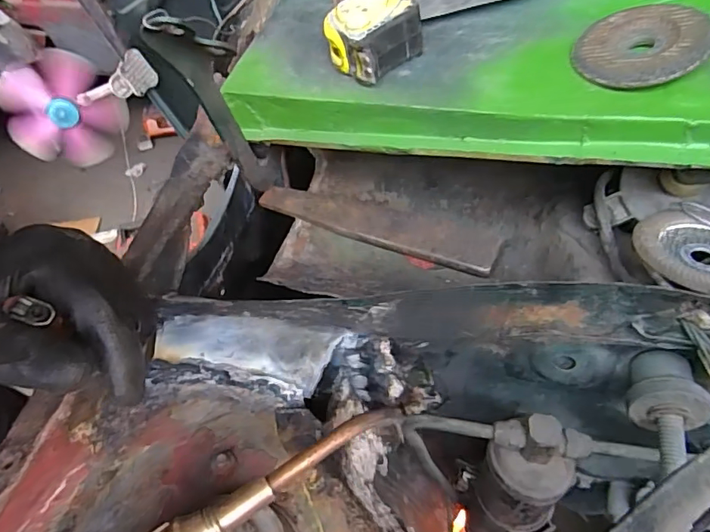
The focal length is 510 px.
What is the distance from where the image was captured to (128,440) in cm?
30.7

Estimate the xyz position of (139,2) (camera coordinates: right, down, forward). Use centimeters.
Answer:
(-63.7, -77.9, 148.2)

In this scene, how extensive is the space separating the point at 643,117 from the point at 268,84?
274 mm

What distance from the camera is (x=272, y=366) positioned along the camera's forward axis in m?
0.35

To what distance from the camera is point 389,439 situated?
0.49 metres

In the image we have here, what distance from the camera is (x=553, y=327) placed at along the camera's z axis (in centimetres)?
33.0

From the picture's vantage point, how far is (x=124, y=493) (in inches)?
11.12

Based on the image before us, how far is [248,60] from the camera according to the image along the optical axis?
450mm

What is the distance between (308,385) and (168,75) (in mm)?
1448

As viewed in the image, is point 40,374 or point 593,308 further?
point 593,308

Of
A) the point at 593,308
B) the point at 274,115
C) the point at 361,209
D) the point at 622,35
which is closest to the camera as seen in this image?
the point at 593,308

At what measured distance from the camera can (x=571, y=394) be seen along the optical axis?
40.0cm

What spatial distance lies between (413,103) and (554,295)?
16.4cm

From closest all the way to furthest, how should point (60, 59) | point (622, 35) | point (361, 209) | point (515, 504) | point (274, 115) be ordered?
point (622, 35), point (515, 504), point (274, 115), point (361, 209), point (60, 59)

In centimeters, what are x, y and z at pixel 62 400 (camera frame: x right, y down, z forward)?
(-16.6, 7.6, 28.8)

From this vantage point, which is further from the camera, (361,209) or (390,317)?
(361,209)

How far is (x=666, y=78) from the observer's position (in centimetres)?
31.3

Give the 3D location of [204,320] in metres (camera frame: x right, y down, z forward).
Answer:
(-0.116, 0.041, 0.390)

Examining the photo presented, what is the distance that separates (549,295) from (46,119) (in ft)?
4.75

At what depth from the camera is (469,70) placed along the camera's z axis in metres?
0.37

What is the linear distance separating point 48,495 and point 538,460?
0.31 meters

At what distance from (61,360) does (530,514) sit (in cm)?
34.0
